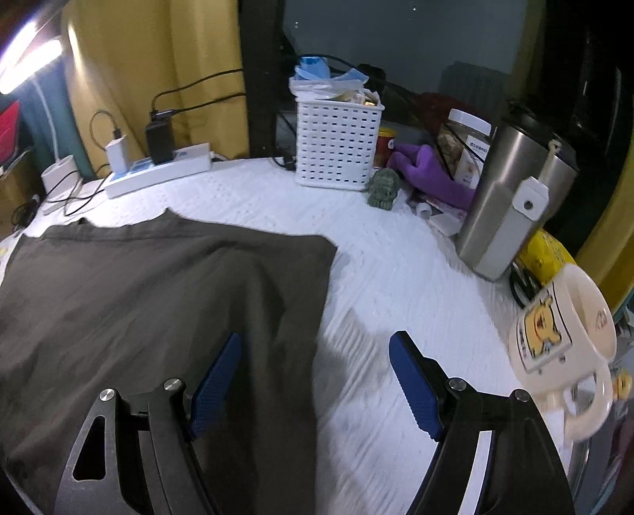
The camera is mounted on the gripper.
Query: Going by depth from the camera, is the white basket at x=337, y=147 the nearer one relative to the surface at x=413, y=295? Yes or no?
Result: no
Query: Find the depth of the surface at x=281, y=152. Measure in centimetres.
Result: 36 centimetres
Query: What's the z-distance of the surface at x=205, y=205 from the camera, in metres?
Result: 0.27 metres
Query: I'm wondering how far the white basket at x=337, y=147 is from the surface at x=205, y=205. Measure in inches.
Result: 7 inches
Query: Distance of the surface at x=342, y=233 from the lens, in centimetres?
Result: 24 centimetres
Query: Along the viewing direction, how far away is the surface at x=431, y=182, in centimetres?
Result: 26 centimetres
